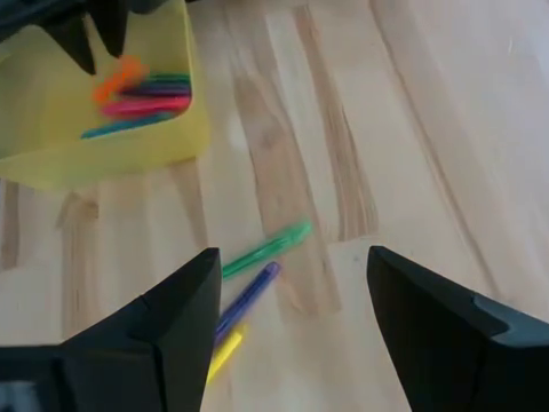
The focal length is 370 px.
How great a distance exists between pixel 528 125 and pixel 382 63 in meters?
0.125

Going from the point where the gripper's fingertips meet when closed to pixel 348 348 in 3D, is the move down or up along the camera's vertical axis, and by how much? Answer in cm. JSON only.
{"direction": "down", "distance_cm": 7.8}

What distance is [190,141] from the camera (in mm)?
293

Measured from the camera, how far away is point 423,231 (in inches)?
10.77

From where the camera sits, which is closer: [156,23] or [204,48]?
[156,23]

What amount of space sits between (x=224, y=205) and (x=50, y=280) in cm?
15.4

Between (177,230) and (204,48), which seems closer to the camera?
(177,230)

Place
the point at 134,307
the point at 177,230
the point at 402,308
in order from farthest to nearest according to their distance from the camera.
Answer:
the point at 177,230 > the point at 402,308 > the point at 134,307

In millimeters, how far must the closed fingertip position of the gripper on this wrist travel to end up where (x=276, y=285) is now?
169

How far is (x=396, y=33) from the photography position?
1.101 feet

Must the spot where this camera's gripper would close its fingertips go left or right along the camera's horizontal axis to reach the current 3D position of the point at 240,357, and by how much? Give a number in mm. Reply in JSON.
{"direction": "left", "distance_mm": 32}

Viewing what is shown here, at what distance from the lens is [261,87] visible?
0.334 metres

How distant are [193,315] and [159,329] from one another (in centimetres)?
1.3

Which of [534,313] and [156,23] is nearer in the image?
[534,313]

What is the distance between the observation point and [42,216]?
0.318 metres

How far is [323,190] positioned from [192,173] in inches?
4.33

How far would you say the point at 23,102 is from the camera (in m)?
0.339

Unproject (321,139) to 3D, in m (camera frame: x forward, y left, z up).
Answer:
(0.309, -0.039, 0.055)

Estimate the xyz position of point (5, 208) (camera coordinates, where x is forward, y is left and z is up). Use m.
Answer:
(0.326, 0.241, -0.003)

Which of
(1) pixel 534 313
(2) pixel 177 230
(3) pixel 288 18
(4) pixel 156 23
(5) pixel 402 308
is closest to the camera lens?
(5) pixel 402 308

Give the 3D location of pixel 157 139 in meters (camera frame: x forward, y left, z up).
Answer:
(0.278, 0.088, 0.050)

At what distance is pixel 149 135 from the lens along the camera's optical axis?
0.270 meters

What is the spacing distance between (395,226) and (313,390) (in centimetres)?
12.8

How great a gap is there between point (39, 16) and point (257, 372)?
26.2 cm

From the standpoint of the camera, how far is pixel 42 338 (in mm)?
281

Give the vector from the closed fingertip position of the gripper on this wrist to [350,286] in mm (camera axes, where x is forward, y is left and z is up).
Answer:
(157, -46, -39)

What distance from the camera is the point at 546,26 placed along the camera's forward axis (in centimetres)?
31.7
